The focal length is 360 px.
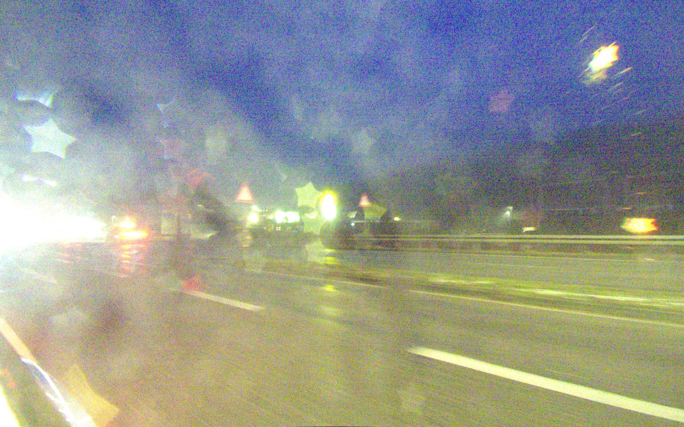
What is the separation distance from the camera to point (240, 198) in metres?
13.2

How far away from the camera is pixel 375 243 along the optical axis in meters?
23.6

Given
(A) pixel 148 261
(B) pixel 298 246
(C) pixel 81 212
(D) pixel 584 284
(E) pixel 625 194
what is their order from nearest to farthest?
(D) pixel 584 284 → (A) pixel 148 261 → (B) pixel 298 246 → (E) pixel 625 194 → (C) pixel 81 212

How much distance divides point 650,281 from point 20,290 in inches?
536

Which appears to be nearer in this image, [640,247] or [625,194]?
[640,247]

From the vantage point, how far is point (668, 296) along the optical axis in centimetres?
559

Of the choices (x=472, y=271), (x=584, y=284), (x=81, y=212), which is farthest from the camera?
(x=81, y=212)

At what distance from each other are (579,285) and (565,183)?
206 ft

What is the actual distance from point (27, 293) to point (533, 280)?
11.2m

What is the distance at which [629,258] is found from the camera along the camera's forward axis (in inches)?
490

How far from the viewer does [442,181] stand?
109 feet

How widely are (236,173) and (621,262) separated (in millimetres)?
12944

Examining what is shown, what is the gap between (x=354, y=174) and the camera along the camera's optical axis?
1972 cm

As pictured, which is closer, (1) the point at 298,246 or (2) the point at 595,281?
(2) the point at 595,281

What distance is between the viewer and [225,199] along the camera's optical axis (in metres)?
13.1

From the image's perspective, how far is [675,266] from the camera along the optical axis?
968cm

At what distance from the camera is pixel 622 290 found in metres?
6.12

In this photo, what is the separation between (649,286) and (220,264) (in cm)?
1193

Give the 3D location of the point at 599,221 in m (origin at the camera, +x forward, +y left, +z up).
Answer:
(18.03, -13.33, -0.45)

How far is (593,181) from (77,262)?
217 feet

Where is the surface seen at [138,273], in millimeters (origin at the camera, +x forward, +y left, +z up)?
(10625, 5920, -1783)

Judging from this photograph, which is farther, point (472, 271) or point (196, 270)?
point (196, 270)

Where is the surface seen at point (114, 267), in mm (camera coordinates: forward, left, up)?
(12261, 7672, -1857)
